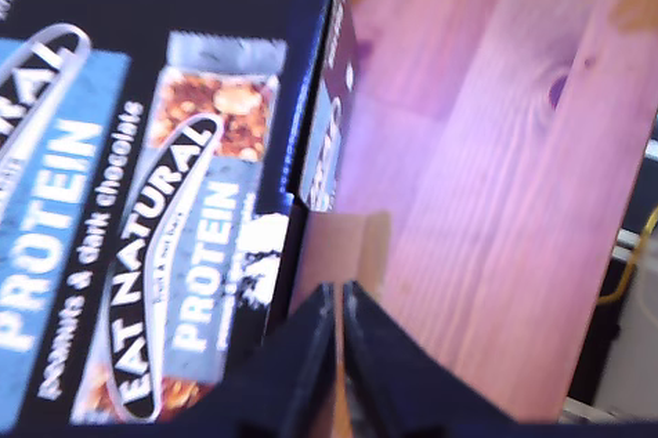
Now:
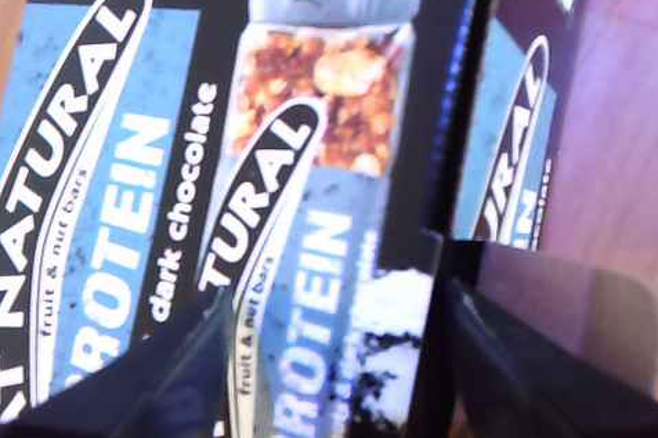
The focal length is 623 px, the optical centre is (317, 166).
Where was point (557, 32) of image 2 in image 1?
[344, 99]
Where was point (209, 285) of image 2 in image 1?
[132, 234]
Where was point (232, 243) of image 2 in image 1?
[151, 205]
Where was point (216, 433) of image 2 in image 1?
[135, 331]
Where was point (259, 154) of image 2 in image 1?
[173, 147]
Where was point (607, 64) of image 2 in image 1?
[368, 126]
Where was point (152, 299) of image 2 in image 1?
[80, 248]
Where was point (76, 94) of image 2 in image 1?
[10, 104]
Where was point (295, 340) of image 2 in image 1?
[198, 262]
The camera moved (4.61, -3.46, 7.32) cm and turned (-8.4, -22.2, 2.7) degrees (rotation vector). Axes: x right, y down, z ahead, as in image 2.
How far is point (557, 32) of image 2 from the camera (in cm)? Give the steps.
Match in image 1: (344, 99)
Lens distortion: small
Without the rotation = (344, 99) rotated by (8.4, 22.2, -2.7) degrees = (602, -16)
Disparity in y = -16 - 32 = -48 px
Pixels from centre = -16 - 166 = -182 px
Depth = (focal length * move down - pixels from centre * move ahead) / disparity = (623 * (-3.46) - (-182) * 7.32) / (-48) = (-2155.58 - (-1332.24)) / (-48) = -823.34 / (-48) = 17.2 cm
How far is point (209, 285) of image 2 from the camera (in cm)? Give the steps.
Match in image 1: (132, 234)
Lens distortion: small
Without the rotation = (132, 234) rotated by (8.4, 22.2, -2.7) degrees = (381, 143)
Disparity in x = 381 - 209 = 172 px
Pixels from centre = 381 - 317 = 64 px
Depth = (focal length * move right - pixels from centre * move ahead) / disparity = (623 * 4.61 - 64 * 7.32) / 172 = (2872.03 - 468.48) / 172 = 2403.55 / 172 = 14.0 cm
